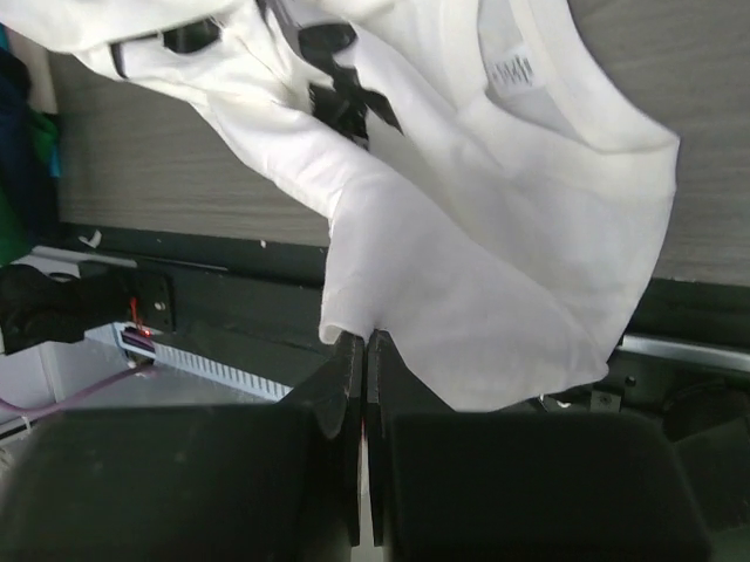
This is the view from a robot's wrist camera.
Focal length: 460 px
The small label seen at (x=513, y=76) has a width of 2.4 centimeters.
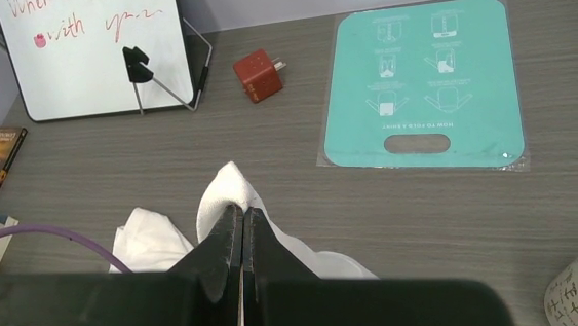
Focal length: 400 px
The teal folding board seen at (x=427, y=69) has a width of 25.2 centimeters.
